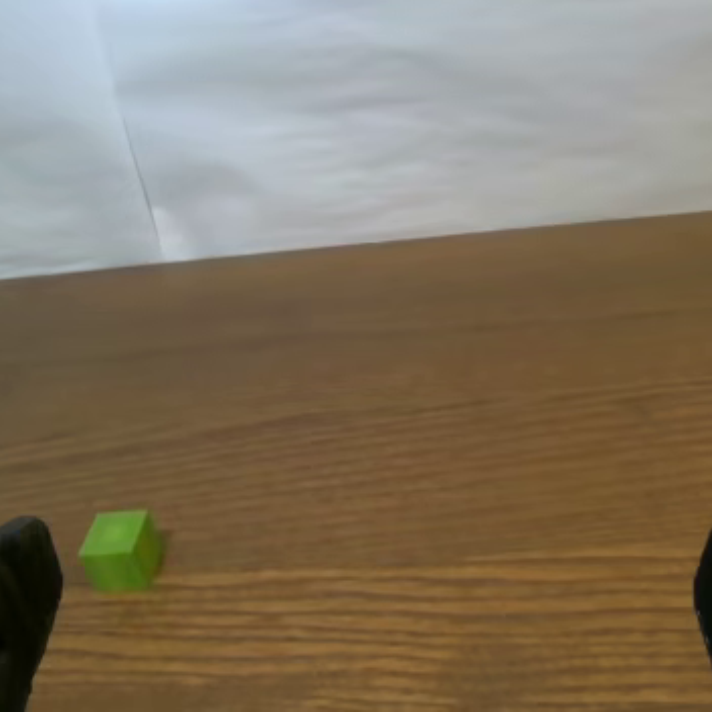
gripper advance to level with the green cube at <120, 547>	159 millimetres
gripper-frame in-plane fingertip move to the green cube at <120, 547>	Left 124 millimetres, down 156 millimetres
